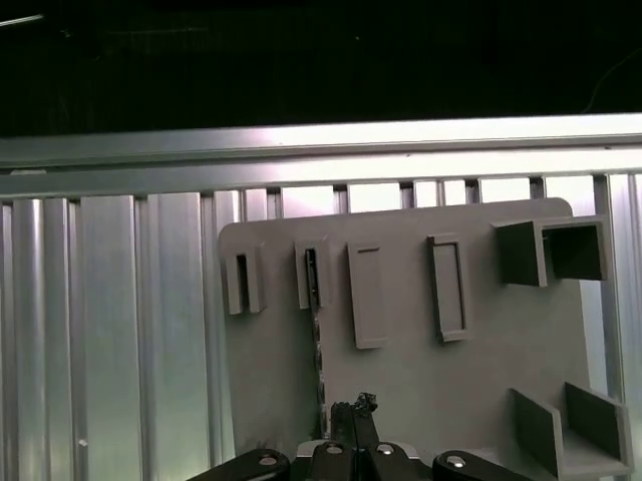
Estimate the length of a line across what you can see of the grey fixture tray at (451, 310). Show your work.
Actual span: about 20.6 cm
Edge pixels: (229, 364), (583, 337)
Apparent span = sqrt((583 - 229)^2 + (364 - 337)^2) = 355 px
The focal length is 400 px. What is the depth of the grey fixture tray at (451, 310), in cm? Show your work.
Distance from the camera = focal length * actual span / apparent span = 400 * 20.6 / 355 = 23.2 cm
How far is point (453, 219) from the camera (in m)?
0.230
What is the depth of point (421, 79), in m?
1.000
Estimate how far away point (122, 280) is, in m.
0.231
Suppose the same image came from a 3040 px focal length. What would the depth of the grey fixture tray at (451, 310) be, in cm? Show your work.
Distance from the camera = focal length * actual span / apparent span = 3040 * 20.6 / 355 = 176.4 cm
